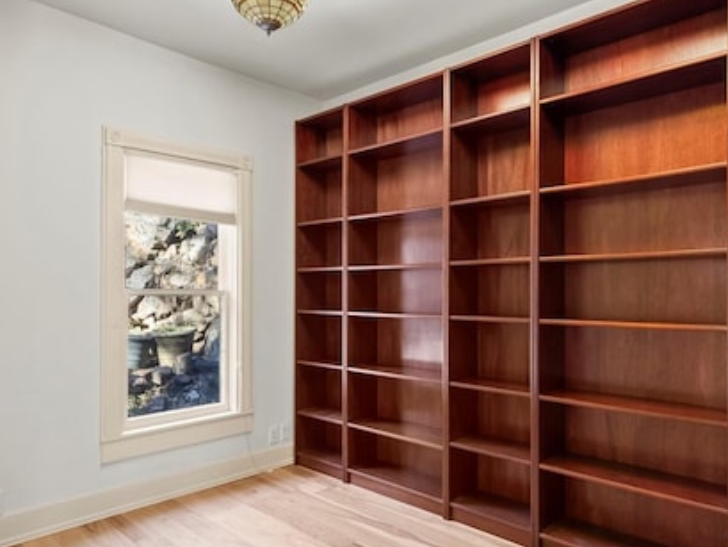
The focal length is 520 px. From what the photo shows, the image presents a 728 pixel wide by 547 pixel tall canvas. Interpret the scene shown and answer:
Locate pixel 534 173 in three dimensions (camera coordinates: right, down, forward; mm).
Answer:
(849, -491, 2652)

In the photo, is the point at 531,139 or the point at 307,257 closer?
the point at 531,139

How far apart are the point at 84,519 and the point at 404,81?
3371 millimetres

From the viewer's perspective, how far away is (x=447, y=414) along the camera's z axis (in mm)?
2946

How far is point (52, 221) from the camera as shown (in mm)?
2776

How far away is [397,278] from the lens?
3.63 metres

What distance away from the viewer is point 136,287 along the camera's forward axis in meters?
3.15

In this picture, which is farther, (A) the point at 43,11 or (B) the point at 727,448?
(A) the point at 43,11

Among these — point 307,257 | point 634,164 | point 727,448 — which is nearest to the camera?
point 727,448

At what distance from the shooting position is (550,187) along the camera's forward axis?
260 cm

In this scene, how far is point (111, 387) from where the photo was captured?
2.95 metres

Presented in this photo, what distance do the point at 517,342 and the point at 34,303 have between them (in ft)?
8.59

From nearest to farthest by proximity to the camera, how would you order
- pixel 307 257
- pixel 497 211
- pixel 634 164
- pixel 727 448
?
pixel 727 448 → pixel 634 164 → pixel 497 211 → pixel 307 257

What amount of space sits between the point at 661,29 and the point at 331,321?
8.84 feet

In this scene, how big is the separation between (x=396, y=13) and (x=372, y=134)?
95 cm

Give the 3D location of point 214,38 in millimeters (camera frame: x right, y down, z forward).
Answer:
(-891, -1392, 3172)

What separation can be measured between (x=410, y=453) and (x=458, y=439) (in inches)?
25.2

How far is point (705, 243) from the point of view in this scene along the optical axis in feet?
7.87

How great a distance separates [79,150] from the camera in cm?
289

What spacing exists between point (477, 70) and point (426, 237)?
1033 mm

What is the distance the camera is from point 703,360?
2.38 m

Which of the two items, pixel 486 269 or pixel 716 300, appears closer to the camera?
pixel 716 300

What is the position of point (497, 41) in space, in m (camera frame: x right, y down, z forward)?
(0.80, -1.38, 3.23)
